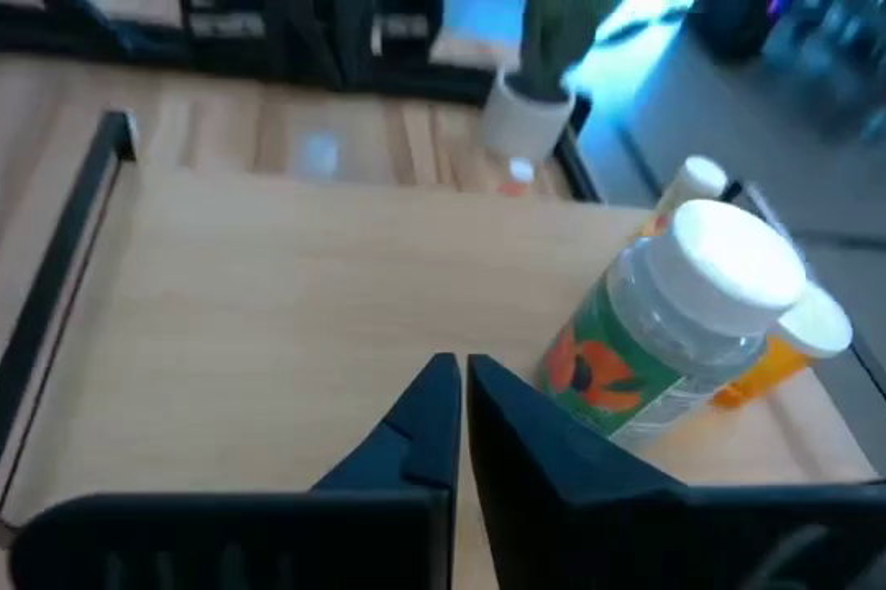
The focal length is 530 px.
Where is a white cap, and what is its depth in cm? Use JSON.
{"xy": [726, 267], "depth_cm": 17.0}
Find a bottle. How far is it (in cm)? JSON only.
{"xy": [660, 338], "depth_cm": 18.6}
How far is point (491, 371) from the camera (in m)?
0.095
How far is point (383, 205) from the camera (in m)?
0.325
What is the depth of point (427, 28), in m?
0.409
